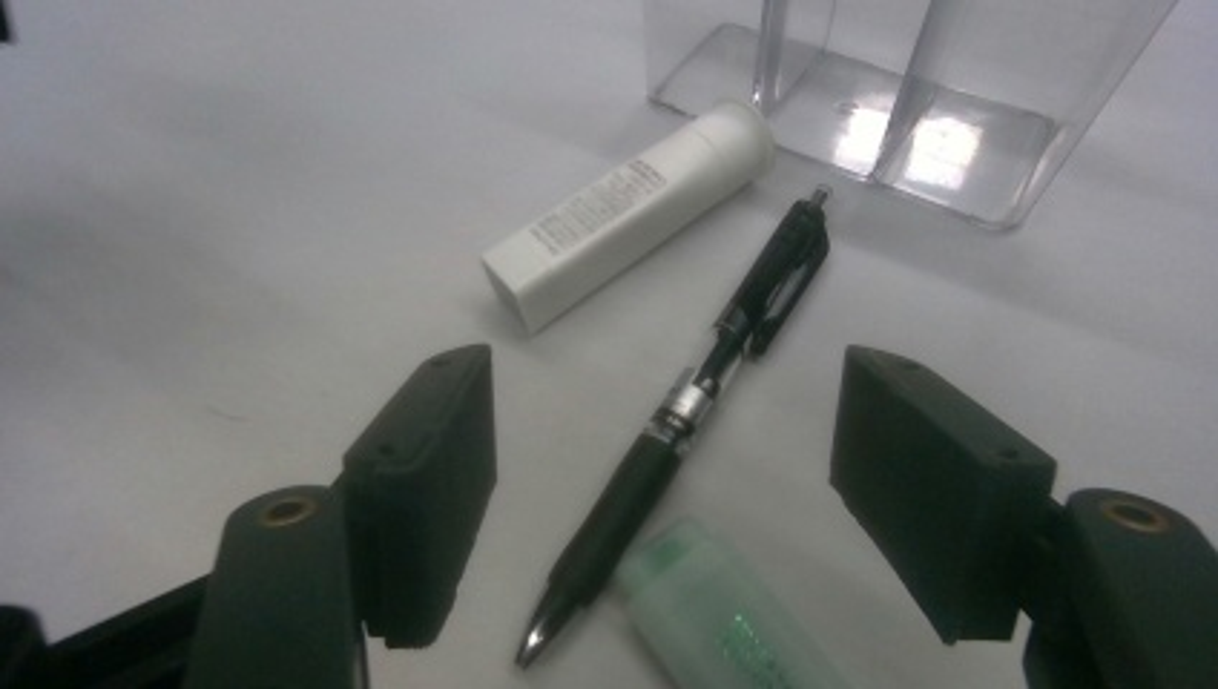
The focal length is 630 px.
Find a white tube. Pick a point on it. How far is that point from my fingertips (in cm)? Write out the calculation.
Where the fingertips would meet: pixel (657, 381), depth ≈ 11.2 cm
White tube: pixel (627, 225), depth ≈ 17.0 cm
Forward = object depth − fingertip depth = 17.0 − 11.2 = 5.8 cm
Right of the fingertips ≈ -0.3 cm
Down from the fingertips ≈ -3.9 cm
Total distance = √(forward² + right² + down²) = √(5.8² + (-0.3)² + (-3.9)²) = 7.0 cm
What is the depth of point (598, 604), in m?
0.134
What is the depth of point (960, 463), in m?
0.070
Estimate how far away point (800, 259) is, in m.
0.169
